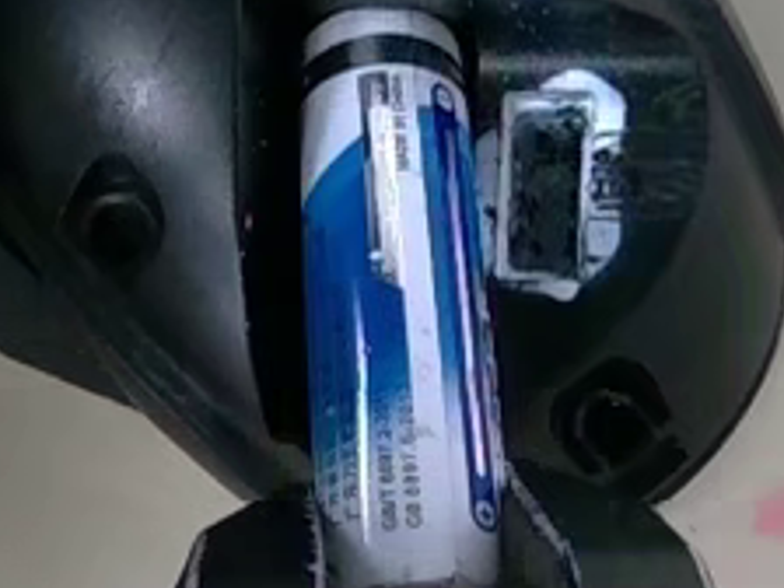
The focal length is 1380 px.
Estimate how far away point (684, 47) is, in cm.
10.6
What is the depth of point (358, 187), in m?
0.10
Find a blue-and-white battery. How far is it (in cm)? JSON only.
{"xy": [407, 463], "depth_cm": 9.4}
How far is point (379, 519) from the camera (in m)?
0.09
